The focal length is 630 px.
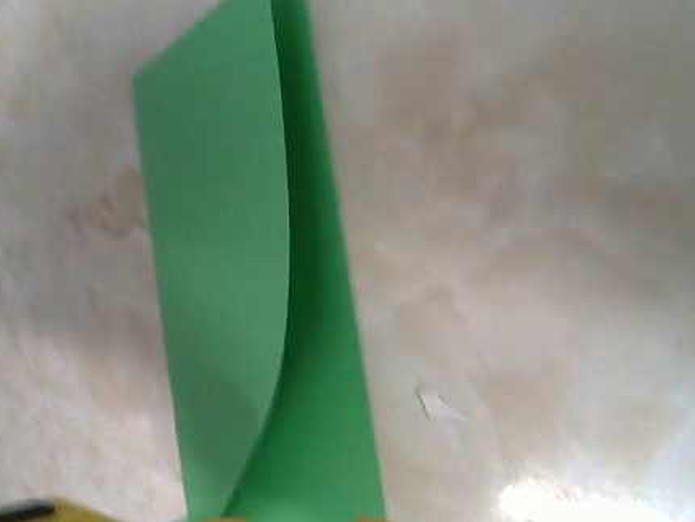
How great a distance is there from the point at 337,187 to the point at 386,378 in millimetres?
53

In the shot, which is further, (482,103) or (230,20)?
(230,20)

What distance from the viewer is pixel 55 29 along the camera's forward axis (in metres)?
0.28

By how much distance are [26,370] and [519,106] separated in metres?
0.34

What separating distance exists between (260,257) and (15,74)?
205 millimetres

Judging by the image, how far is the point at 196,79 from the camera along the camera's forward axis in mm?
211

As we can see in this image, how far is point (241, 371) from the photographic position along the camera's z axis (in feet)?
0.70

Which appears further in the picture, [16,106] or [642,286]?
[16,106]

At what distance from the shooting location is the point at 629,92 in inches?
4.82

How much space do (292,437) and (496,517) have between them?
0.240ft

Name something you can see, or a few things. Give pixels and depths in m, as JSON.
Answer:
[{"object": "sheet", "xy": [321, 402], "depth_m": 0.189}]

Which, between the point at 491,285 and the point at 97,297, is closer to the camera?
the point at 491,285

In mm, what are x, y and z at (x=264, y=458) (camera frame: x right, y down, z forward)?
(-29, 68, 213)

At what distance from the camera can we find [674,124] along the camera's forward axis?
11.8 cm

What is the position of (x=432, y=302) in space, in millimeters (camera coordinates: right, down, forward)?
(21, 11, 158)

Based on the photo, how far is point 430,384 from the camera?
16.1 centimetres

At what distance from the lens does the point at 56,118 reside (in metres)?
0.29

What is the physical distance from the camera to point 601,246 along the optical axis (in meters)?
0.13
